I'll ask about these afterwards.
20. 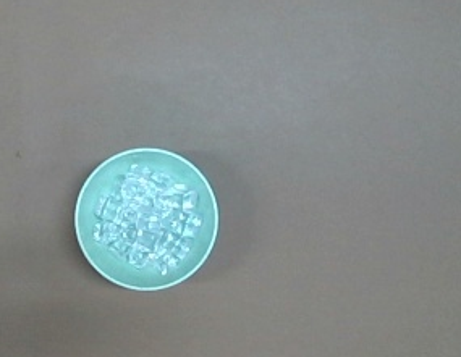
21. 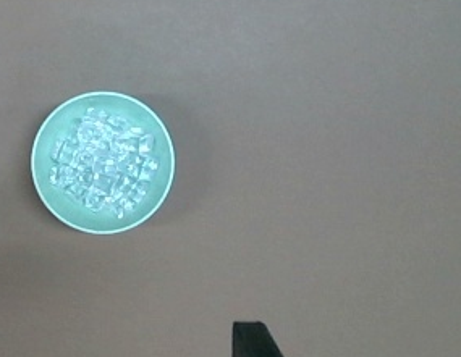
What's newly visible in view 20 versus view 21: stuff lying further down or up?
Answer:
up
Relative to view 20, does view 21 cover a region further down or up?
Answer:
down
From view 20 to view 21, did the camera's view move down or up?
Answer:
down
